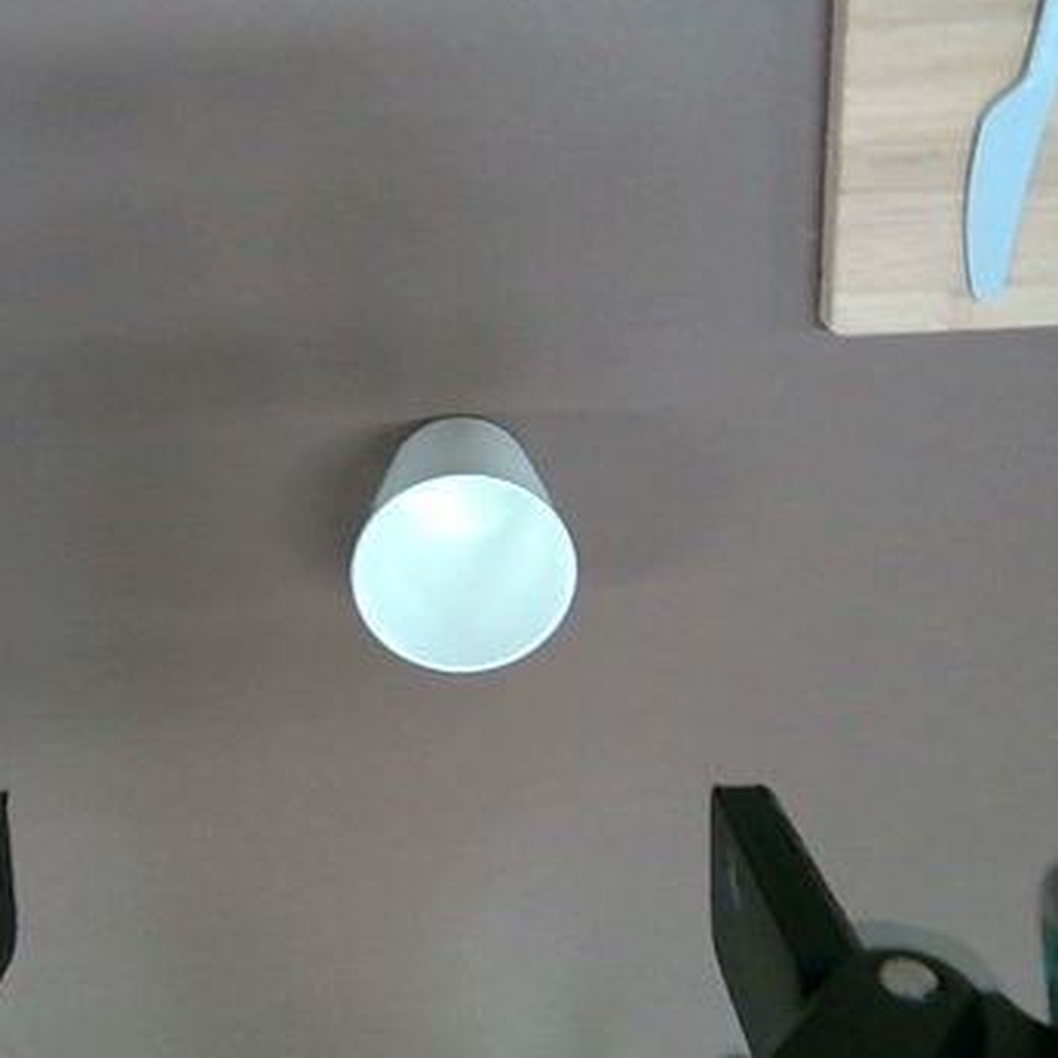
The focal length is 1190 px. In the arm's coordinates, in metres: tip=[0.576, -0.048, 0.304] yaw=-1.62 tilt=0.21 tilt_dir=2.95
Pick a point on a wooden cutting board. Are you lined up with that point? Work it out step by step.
Wooden cutting board: pixel (924, 4)
Going straight down, the gripper lands at: (426, 273)
Offset right in the picture ≈ 0.176 m
Offset up in the picture ≈ 0.098 m
Picture right, in the arm's axes = (cos(yaw), sin(yaw)) = (cos(-1.62), sin(-1.62)) = (-0.049, -0.999)
Picture up, in the arm's axes = (-sin(yaw), cos(yaw)) = (0.999, -0.049)
Move = offset right × picture right + offset up × picture up = 0.176 × (-0.049, -0.999) + 0.098 × (0.999, -0.049) = (0.089, -0.181) m
Goal = tip + move = (0.576, -0.048) + (0.089, -0.181) = (0.665, -0.229) m
Length of the move = √(0.089² + (-0.181)²) = 0.202 m
Lined up (within 0.02 m)? 0.202 ≥ 0.02, so no
